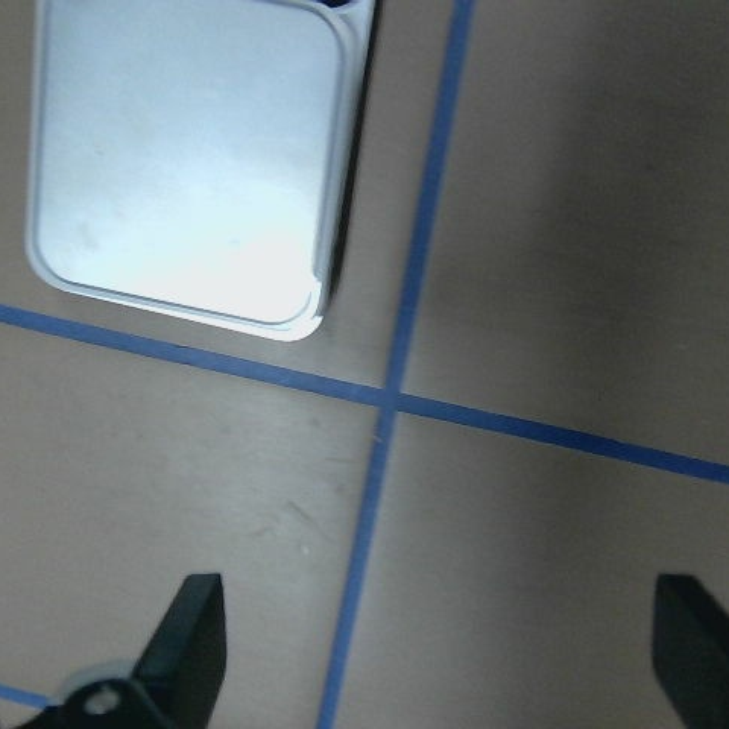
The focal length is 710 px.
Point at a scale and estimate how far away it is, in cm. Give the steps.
Pixel: (187, 160)
Edges: (31, 156), (351, 171)
Apparent size = √((351 - 31)² + (171 - 156)²) = 320 px
True size ≈ 16.2 cm
Distance from the camera = focal length · true size / apparent size = 710 · 16.2 / 320 = 35.9 cm
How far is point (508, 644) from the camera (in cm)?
41.7
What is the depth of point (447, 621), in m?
0.41
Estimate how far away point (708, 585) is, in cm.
40.1
